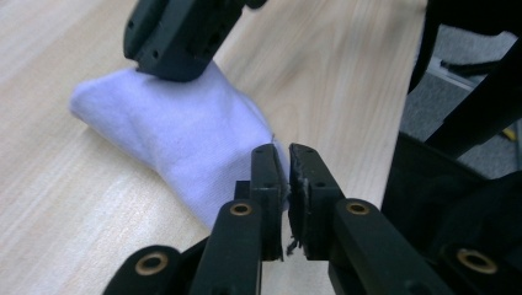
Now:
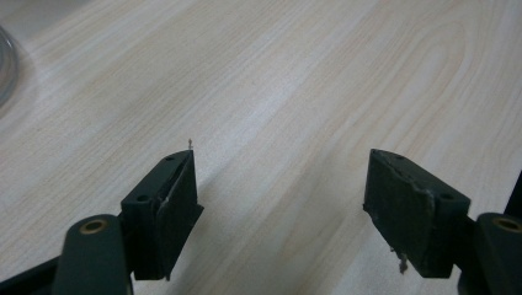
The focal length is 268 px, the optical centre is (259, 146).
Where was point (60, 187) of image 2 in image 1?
out of view
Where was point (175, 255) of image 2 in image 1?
on the gripper
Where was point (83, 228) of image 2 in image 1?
on the gripper
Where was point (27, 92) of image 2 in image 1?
out of view
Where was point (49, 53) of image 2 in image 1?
out of view
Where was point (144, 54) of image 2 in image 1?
out of view
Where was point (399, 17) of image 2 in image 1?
hidden
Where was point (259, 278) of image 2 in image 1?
out of view
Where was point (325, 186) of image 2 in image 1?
out of view
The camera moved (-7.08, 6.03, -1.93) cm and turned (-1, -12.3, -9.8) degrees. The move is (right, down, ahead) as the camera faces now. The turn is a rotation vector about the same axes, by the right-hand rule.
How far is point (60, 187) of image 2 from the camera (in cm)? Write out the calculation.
Same point in image 1: out of view, so can't triangulate
Depth by eye ≈ 11.0 cm
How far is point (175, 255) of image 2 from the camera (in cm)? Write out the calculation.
Same point in image 1: it moves with the camera, so can't triangulate
Depth by eye ≈ 7.3 cm
